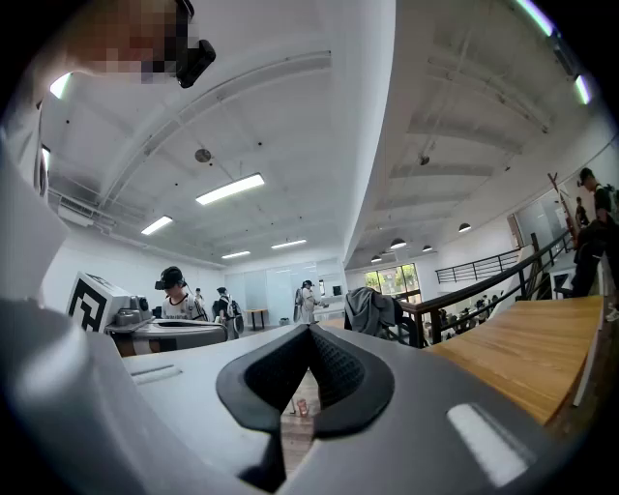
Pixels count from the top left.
1. Is the distance from the camera to the spot at pixel (x=249, y=227) smaller than the distance from the camera to the garment at pixel (x=373, y=311)?
Nope.
2. Depth reading at the spot at pixel (x=415, y=273)? Roughly is fine. Answer in a sentence.
That's 6.4 meters.
3. quick check: the spot at pixel (x=334, y=215) or the spot at pixel (x=273, y=250) closer to cam? Tell me briefly.
Looks like the spot at pixel (x=334, y=215).
4. Distance, the garment at pixel (x=373, y=311) to the spot at pixel (x=415, y=273)? Roughly is fine. Answer in a sentence.
My estimate is 7.7 meters.
5. How far back from the lens is the spot at pixel (x=216, y=136)? Roughly is fine. Answer in a sentence.
The depth is 1.8 meters.
